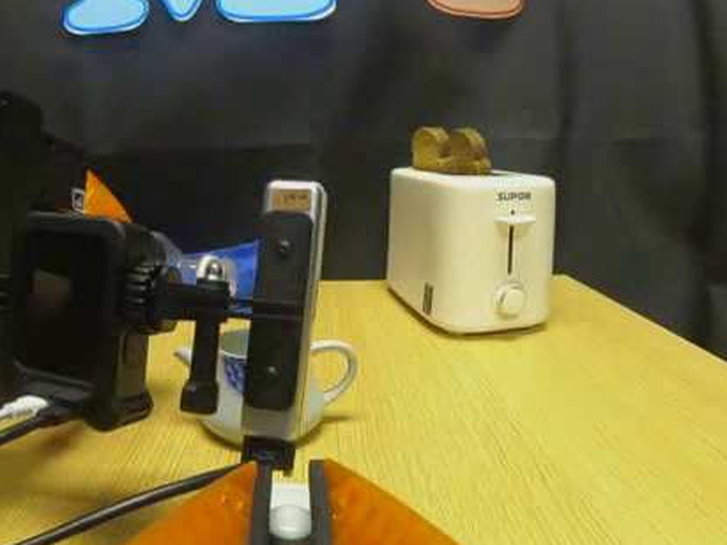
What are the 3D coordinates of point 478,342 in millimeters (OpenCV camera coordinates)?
(109, 75, 521)

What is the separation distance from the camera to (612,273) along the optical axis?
2.524 feet

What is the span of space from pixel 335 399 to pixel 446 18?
583 mm

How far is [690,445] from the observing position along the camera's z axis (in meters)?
0.310

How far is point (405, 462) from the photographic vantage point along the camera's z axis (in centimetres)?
31.4

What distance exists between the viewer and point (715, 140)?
0.649 m

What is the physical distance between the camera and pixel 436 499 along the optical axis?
27.6 centimetres

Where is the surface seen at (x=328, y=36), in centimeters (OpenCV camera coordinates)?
(-3.8, -33.6, 65.3)

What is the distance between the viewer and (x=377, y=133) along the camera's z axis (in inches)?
27.67

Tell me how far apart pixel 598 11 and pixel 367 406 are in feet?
2.329

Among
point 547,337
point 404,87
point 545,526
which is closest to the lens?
point 545,526

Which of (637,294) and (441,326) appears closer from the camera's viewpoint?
(441,326)

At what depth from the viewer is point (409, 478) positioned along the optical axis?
0.296 m

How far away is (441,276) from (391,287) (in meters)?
0.159

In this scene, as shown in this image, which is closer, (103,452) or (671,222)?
(103,452)

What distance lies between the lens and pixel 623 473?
288 millimetres

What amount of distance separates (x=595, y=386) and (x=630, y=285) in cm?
40.8
